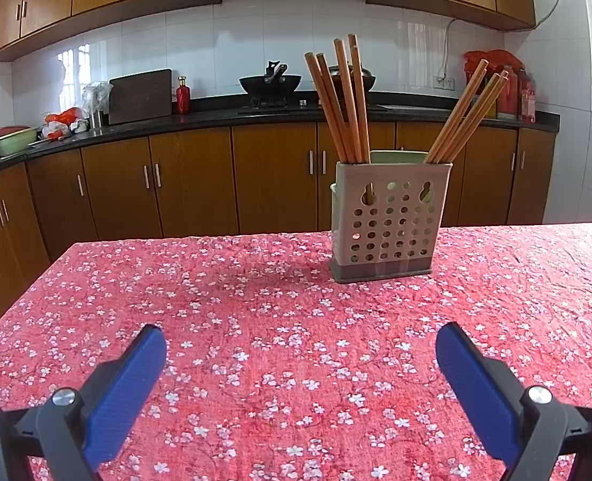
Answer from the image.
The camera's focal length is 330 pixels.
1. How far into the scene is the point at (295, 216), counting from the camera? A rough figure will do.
The depth is 1.6 m.
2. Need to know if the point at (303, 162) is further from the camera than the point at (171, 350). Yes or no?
Yes
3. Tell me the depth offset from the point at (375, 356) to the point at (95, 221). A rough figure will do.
Roughly 1.2 m.
